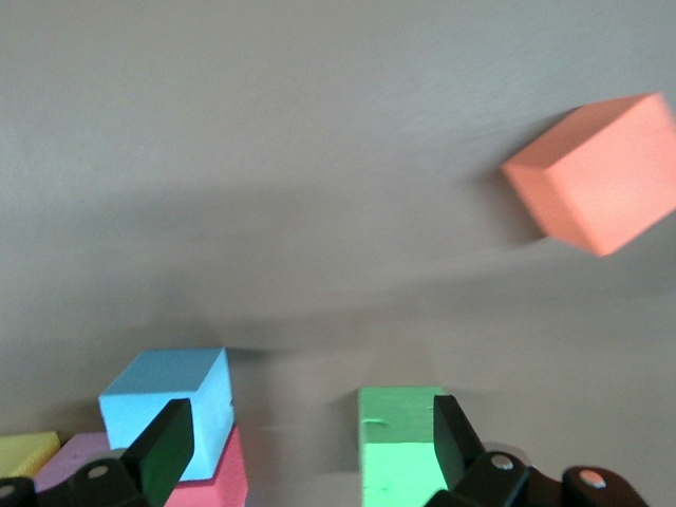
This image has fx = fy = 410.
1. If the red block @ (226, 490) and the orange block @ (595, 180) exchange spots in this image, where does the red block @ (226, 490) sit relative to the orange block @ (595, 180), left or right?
right
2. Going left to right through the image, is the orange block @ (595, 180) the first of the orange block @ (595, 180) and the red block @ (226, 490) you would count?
no
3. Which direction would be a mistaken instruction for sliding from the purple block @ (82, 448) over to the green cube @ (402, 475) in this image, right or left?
left
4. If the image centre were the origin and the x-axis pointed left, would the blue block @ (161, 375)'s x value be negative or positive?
positive
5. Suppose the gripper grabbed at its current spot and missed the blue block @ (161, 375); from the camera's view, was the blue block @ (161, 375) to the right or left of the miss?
left
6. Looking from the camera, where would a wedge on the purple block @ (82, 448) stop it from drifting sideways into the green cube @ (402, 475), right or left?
right
